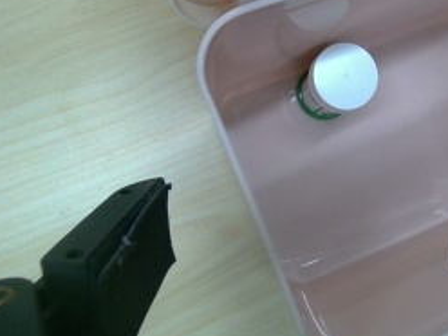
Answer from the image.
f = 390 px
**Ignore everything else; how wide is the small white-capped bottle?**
Approximately 0.038 m.

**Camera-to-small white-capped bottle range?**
Approximately 0.230 m.

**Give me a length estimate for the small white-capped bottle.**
Approximately 0.057 m.

